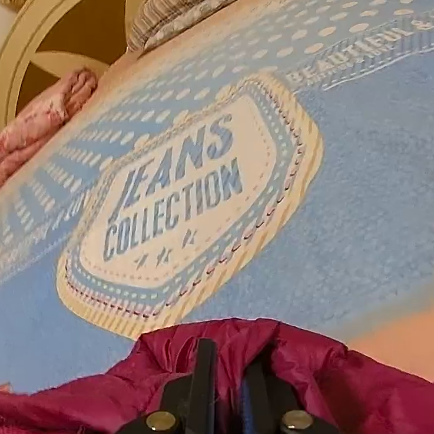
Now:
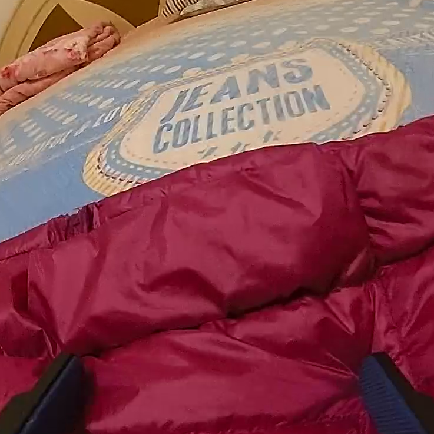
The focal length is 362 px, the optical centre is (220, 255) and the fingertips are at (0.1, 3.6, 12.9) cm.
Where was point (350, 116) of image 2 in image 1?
[258, 201]
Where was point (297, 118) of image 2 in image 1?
[212, 209]
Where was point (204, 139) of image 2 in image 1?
[140, 243]
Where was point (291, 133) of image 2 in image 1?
[205, 233]
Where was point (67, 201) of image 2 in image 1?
[47, 317]
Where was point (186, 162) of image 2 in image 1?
[125, 274]
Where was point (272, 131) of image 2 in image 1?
[190, 230]
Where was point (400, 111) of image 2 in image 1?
[305, 186]
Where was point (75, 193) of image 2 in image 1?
[52, 307]
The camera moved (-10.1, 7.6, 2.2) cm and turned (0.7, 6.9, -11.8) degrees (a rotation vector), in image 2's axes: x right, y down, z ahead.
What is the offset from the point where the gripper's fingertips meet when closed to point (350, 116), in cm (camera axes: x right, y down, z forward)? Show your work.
Match in image 1: (258, 201)
Lens distortion: too large to triangulate
Depth by eye ≈ 25.7 cm
Right of the camera ≈ 10.3 cm
Down from the camera ≈ -10.9 cm
Offset = (right, down, depth) − fingertips = (10.3, -10.9, 25.7) − (0.1, 3.6, 12.9) = (10.2, -14.5, 12.8) cm
Between the fingers? no
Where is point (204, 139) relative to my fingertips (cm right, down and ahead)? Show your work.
Match in image 1: (140, 243)
Lens distortion: small
Without the rotation = (140, 243) rotated by (-0.7, -6.9, 11.8) degrees = (97, 226)
Disparity in x = 97 − 204 = -107 px
Pixels from centre = 97 − 220 = -123 px
Depth = (focal length × move right − pixels from centre × move ahead) / disparity = (362 × (-10.1) − (-123) × 2.2) / (-107) = (-3656.2 − (-270.6)) / (-107) = -3385.6 / (-107) = 31.6 cm
Right of the camera ≈ -1.4 cm
Down from the camera ≈ -10.6 cm
Offset = (right, down, depth) − fingertips = (-1.4, -10.6, 31.6) − (0.1, 3.6, 12.9) = (-1.5, -14.2, 18.7) cm
Between the fingers? no
